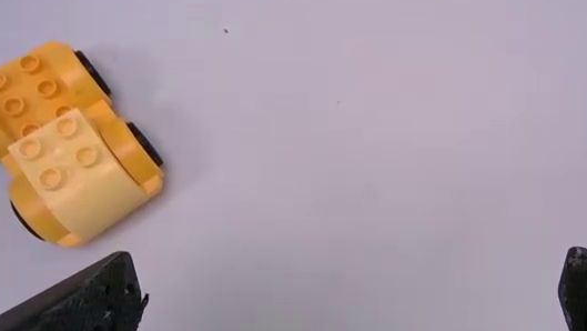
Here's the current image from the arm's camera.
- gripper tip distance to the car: 18.1 centimetres
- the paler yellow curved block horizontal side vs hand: Left
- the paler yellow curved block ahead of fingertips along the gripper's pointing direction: 8.5 centimetres
